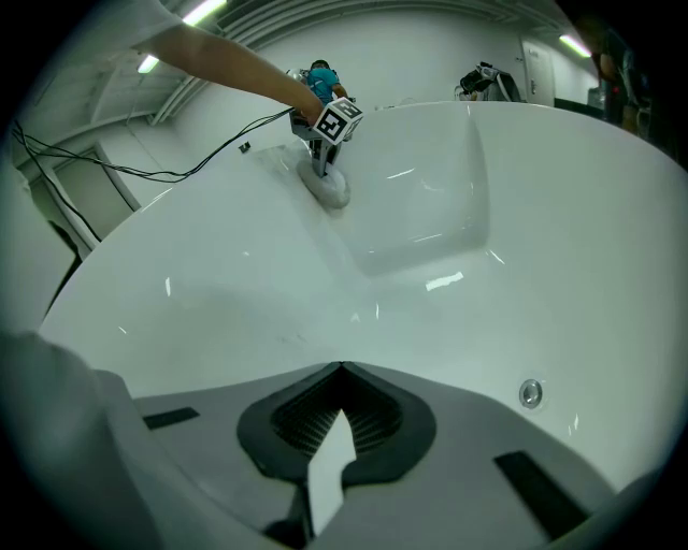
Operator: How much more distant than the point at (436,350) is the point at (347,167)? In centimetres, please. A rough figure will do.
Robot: Approx. 11 cm
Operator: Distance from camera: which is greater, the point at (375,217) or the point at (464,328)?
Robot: The point at (375,217)
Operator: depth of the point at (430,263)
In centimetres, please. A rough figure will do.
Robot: Approx. 51 cm
